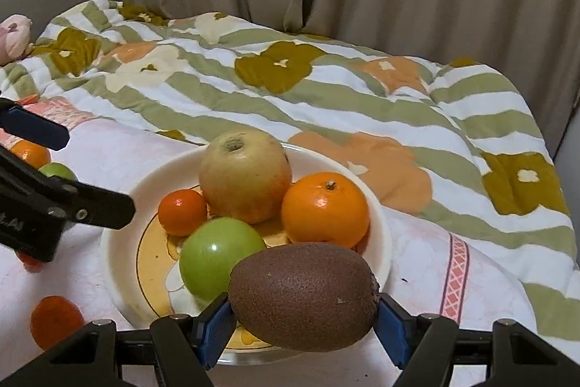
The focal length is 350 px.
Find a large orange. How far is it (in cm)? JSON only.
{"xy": [325, 209], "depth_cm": 23.0}
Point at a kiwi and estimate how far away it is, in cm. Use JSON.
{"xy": [304, 296], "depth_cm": 11.9}
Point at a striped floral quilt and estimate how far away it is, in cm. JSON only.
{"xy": [297, 81], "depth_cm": 83.1}
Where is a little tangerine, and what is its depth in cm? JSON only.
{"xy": [182, 212], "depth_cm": 24.1}
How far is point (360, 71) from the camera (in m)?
0.835
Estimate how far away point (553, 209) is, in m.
0.528
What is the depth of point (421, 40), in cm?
111.3
